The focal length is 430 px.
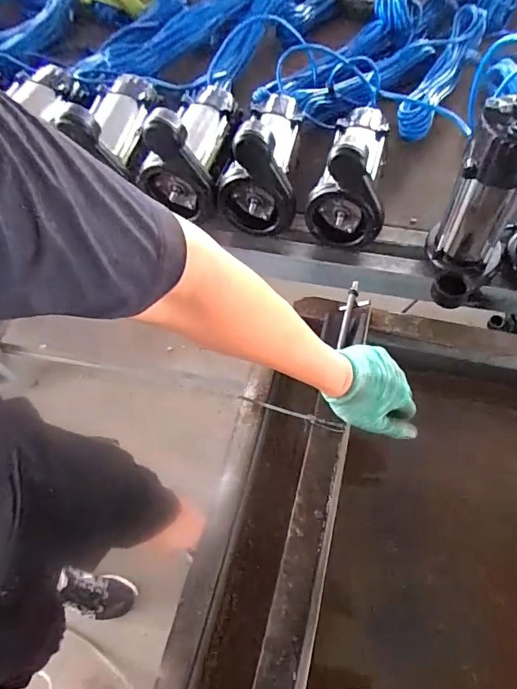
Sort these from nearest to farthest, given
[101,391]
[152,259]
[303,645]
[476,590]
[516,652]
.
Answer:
[152,259] < [303,645] < [516,652] < [476,590] < [101,391]

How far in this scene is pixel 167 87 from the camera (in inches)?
37.06

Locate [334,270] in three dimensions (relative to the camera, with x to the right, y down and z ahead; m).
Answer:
(0.135, -0.118, 0.748)

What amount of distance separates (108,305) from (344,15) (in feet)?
3.593

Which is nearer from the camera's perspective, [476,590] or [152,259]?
[152,259]

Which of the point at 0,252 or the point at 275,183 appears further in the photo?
the point at 275,183

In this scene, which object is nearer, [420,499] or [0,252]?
[0,252]

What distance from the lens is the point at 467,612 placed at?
624 mm

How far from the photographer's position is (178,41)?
1.021 meters

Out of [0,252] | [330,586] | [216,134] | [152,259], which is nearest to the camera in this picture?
[0,252]

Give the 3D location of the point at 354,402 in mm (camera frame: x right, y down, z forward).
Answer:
(122, 75, 520)

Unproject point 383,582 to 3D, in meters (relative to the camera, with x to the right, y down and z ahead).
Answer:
(0.229, 0.434, 0.706)

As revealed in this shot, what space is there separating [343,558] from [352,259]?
21.36 inches

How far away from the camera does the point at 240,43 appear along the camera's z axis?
0.947m

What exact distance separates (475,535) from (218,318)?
2.007ft

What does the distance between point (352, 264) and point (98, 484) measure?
57.2 centimetres

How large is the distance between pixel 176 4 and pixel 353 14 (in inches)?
15.21

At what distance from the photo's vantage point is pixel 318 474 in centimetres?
54.9

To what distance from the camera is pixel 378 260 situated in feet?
2.386

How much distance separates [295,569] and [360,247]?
1.685ft

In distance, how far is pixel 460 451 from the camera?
2.322 feet

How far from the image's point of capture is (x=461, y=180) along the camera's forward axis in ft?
1.880

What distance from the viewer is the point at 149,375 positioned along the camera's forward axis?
162.7cm
